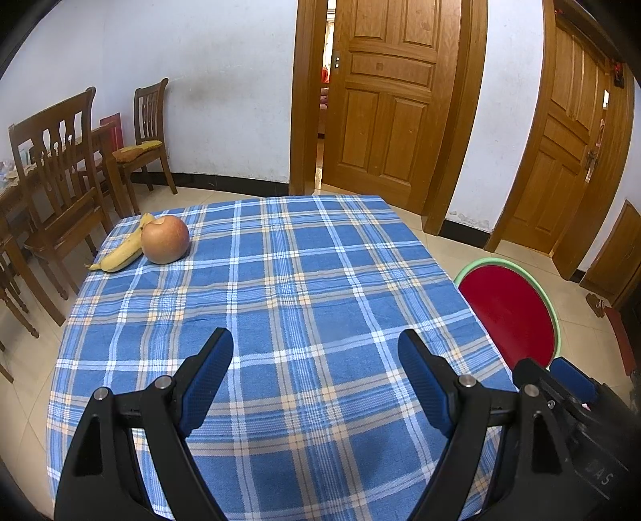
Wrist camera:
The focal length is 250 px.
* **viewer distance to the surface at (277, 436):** 6.6 in
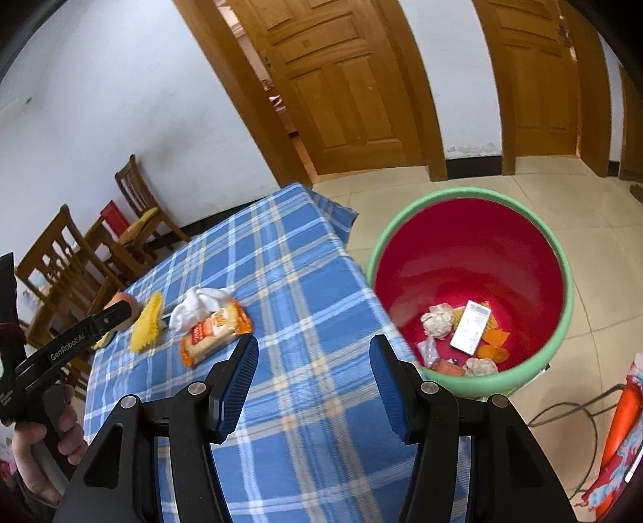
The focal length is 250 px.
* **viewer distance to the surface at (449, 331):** 15.5 in
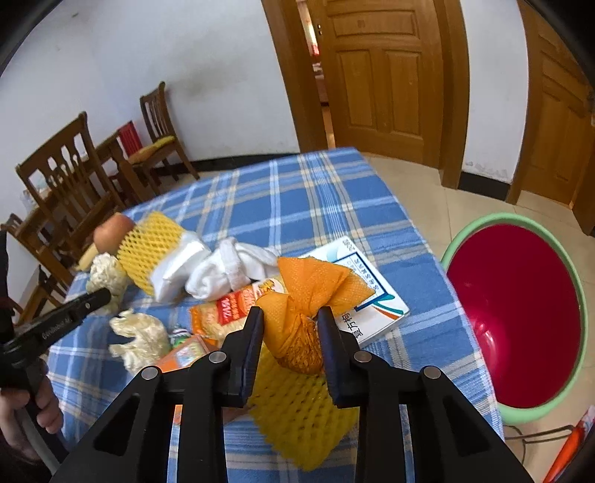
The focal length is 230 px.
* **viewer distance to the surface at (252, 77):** 41.2 in
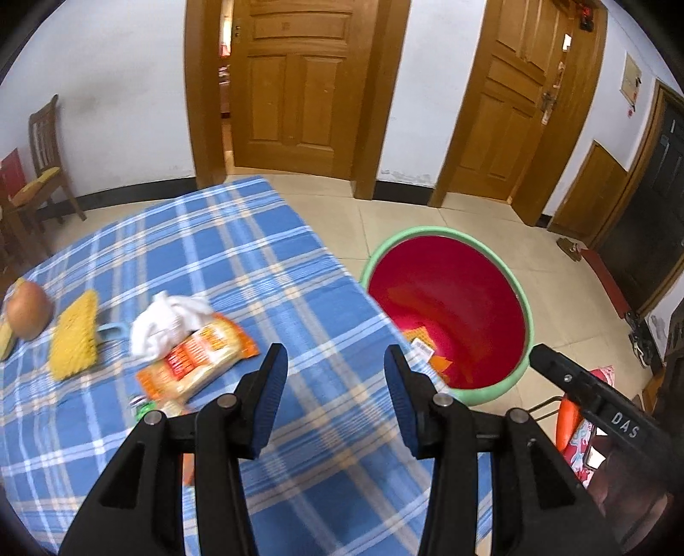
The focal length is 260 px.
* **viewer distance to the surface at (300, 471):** 5.9 in
